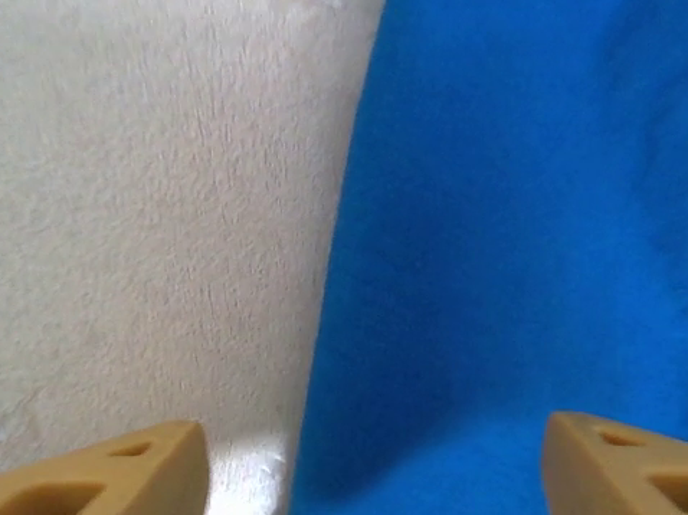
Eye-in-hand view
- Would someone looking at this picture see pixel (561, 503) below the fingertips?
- yes
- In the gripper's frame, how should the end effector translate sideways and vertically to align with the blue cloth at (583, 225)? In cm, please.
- right: 4.4 cm, then up: 2.3 cm
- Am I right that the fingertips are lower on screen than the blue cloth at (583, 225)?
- yes
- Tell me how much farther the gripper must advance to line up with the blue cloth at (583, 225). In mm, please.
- 35 mm
